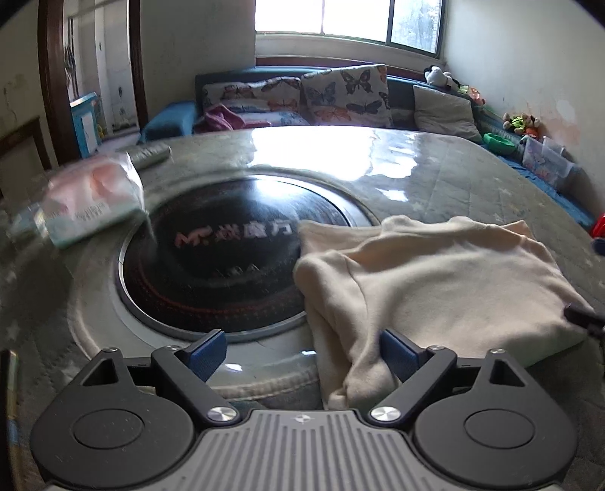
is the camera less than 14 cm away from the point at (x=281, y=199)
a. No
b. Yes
a
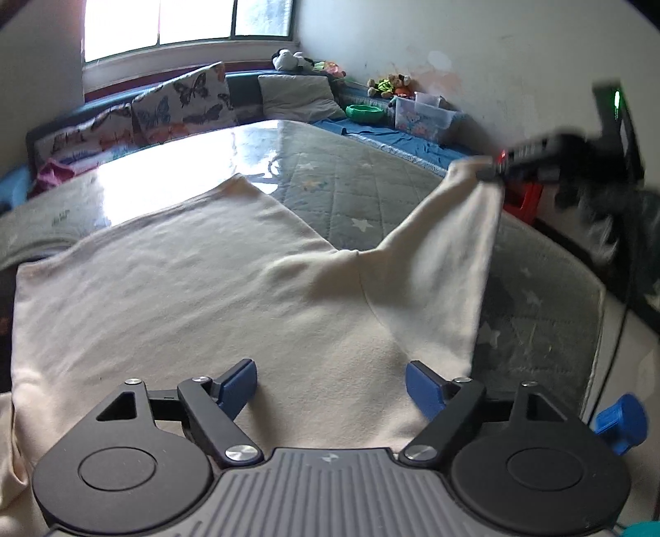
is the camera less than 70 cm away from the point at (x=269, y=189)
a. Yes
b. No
a
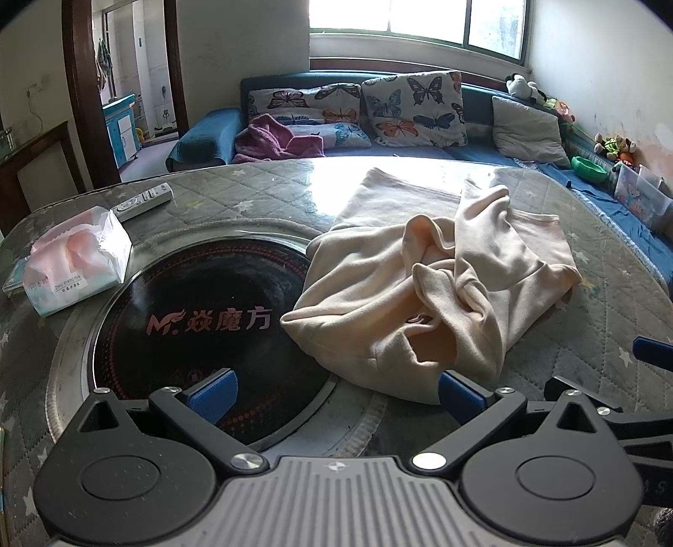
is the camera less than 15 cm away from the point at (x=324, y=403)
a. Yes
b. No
b
